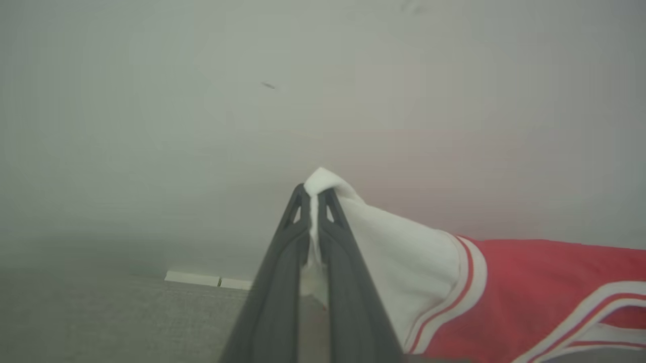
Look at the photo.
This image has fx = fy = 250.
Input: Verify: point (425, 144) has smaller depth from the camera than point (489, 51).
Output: No.
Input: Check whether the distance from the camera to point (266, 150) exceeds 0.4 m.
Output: No.
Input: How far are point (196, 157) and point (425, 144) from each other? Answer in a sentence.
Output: Point (425, 144) lies at a distance from point (196, 157) of about 0.276 m.
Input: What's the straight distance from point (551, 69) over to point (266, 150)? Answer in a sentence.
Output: Measured in 3D, the distance from point (551, 69) to point (266, 150) is 0.313 m.
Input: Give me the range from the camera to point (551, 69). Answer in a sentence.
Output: Looking through the camera, point (551, 69) is about 0.239 m away.
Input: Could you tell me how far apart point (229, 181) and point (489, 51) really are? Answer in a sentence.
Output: The vector from point (229, 181) to point (489, 51) has a length of 0.319 m.
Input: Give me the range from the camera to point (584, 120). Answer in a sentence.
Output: Relative to the camera, point (584, 120) sits at a depth of 0.264 m.
